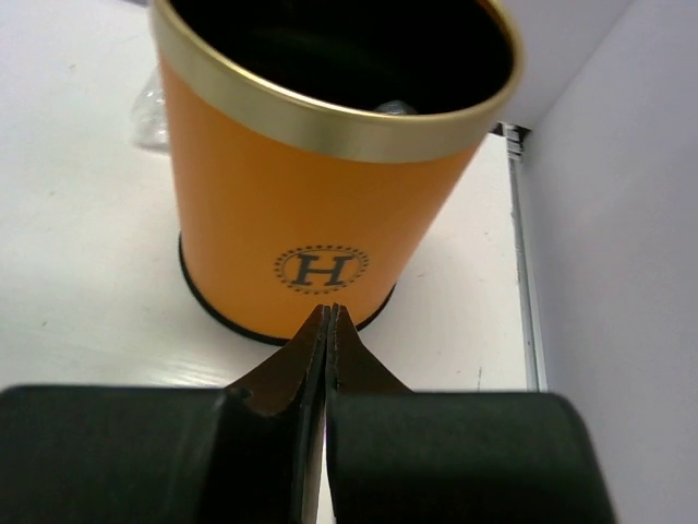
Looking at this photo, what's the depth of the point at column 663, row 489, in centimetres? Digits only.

32.7

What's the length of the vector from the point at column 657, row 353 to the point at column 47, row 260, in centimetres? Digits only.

54.9

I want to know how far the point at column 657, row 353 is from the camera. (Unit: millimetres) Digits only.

364

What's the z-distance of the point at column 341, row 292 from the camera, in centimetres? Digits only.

33.1

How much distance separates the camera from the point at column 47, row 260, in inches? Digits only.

15.3

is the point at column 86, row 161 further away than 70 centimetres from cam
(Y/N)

N.

